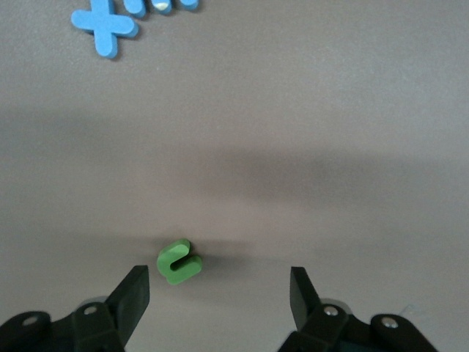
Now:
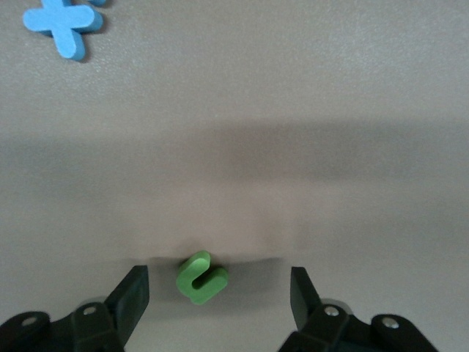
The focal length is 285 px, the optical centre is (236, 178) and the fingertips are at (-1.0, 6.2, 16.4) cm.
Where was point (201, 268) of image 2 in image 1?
[181, 253]
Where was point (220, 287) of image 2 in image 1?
[195, 272]
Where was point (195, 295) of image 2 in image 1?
[171, 275]
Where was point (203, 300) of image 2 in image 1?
[178, 281]
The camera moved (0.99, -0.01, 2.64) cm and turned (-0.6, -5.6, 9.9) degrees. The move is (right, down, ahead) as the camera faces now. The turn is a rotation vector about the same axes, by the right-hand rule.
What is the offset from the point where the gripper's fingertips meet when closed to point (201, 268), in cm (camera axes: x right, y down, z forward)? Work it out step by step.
Match in image 1: (181, 253)
Lens distortion: small
Without the rotation = (181, 253) rotated by (0.6, 5.6, -9.9) degrees = (223, 255)
Parallax in x = 223 - 201 = 22 px
Pixels from centre = 223 - 236 = -13 px
Depth = (focal length * move right - pixels from centre * move ahead) / parallax = (285 * 0.99 - (-13) * 2.64) / 22 = (282.15 - (-34.32)) / 22 = 316.47 / 22 = 14.4 cm
Right of the camera = (x - centre x) * depth / focal length = (201 - 236) * 14.4 / 285 = -1.8 cm
Down from the camera = (y - centre y) * depth / focal length = (268 - 178) * 14.4 / 285 = 4.5 cm
From the fingertips = (right, down, depth) - fingertips = (-1.8, 4.5, 14.4) - (-1.0, 6.2, 16.4) = (-0.8, -1.7, -2.0) cm
If I closed now, would that point be between the fingertips? no
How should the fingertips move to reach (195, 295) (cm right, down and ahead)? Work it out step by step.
Match in image 1: (171, 275)
Lens distortion: small
Without the rotation = (171, 275) rotated by (0.6, 5.6, -9.9) degrees = (217, 278)
Parallax in x = 217 - 195 = 22 px
Pixels from centre = 217 - 236 = -19 px
Depth = (focal length * move right - pixels from centre * move ahead) / parallax = (285 * 0.99 - (-19) * 2.64) / 22 = (282.15 - (-50.16)) / 22 = 332.31 / 22 = 15.1 cm
Right of the camera = (x - centre x) * depth / focal length = (195 - 236) * 15.1 / 285 = -2.2 cm
Down from the camera = (y - centre y) * depth / focal length = (295 - 178) * 15.1 / 285 = 6.2 cm
From the fingertips = (right, down, depth) - fingertips = (-2.2, 6.2, 15.1) - (-1.0, 6.2, 16.4) = (-1.2, 0.0, -1.3) cm
If I closed now, would that point be between the fingertips? yes
